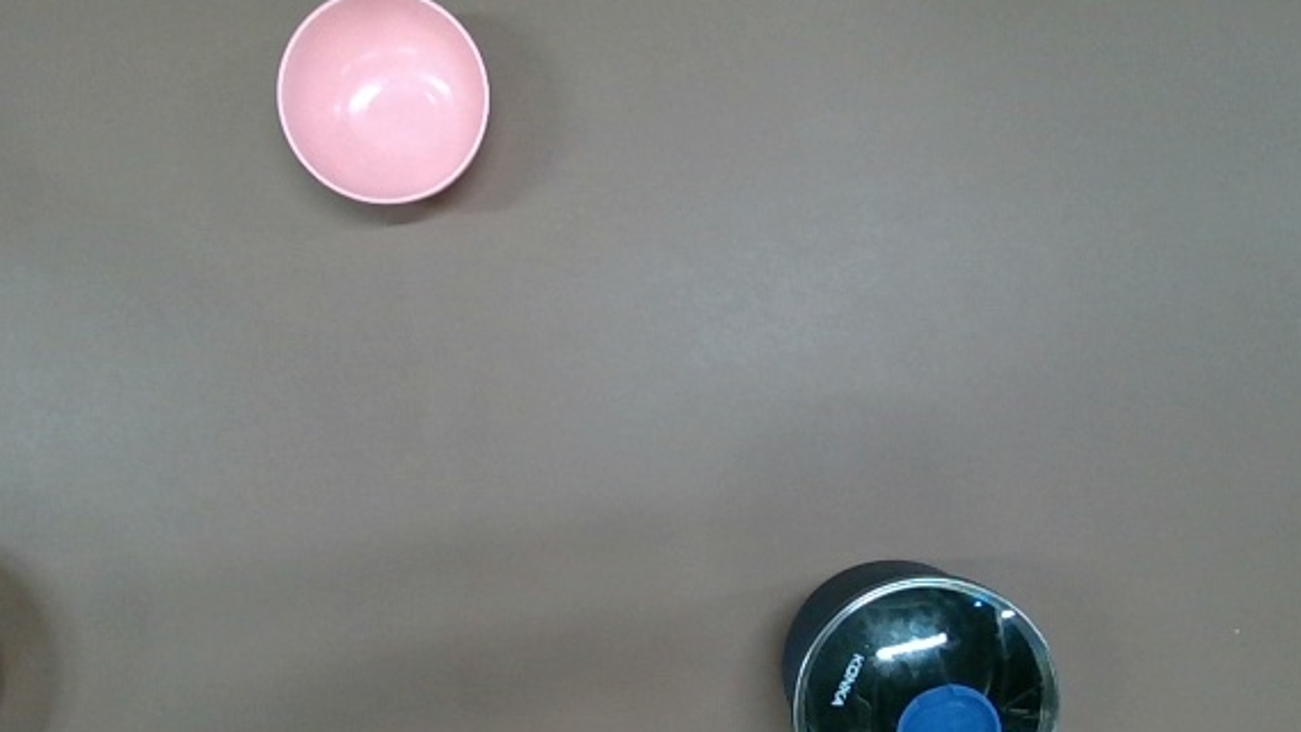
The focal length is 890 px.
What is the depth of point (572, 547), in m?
0.643
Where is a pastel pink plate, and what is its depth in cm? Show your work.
Pixel: (382, 76)
Edge pixels: (277, 96), (488, 96)
Size in pixels = 488 - 277 = 211 px
Real size ≈ 13.7 cm
Distance = focal length * real size / size in pixels = 890 * 13.7 / 211 = 57.8 cm
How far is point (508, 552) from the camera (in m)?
0.644
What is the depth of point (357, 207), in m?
0.623
